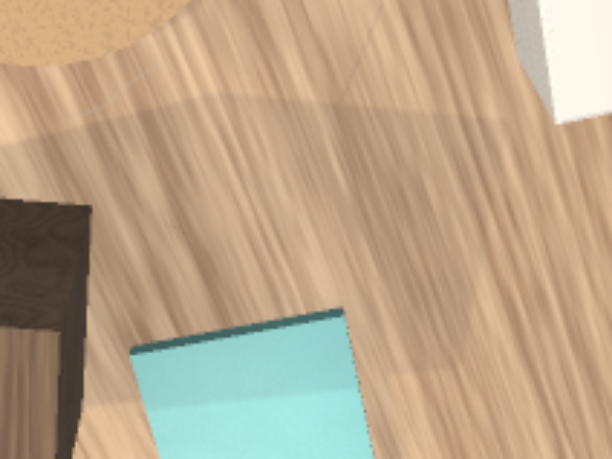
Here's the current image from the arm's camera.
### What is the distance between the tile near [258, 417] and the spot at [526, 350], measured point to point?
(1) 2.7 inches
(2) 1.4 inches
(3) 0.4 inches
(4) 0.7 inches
1

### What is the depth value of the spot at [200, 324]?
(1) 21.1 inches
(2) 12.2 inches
2

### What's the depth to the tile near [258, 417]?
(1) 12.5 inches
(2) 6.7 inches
1

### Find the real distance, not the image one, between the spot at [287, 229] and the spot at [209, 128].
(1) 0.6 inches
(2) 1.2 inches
2

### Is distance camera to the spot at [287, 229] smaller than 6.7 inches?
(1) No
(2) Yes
1

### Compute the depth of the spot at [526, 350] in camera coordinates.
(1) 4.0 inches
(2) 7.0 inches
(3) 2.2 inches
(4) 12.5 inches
4

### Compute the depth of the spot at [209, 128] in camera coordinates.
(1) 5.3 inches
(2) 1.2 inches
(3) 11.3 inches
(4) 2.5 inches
3

